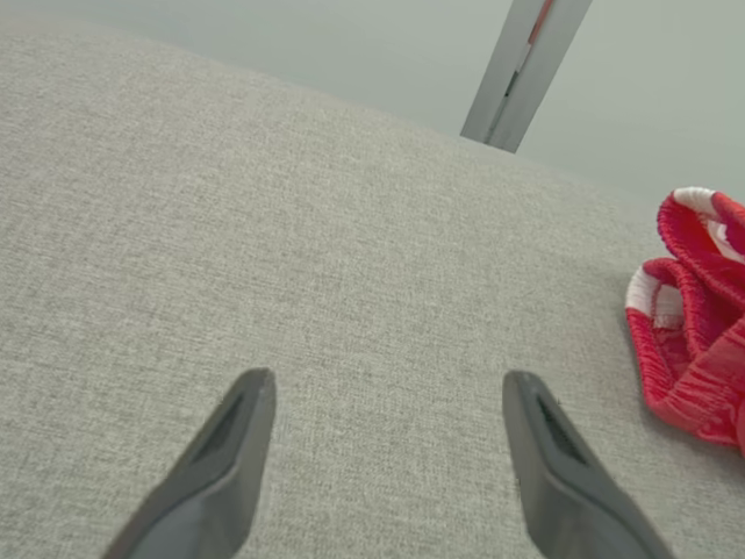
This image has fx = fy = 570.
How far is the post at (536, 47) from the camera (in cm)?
64.5
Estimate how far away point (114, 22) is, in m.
0.589
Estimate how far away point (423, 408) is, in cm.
18.8
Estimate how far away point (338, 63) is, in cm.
62.1
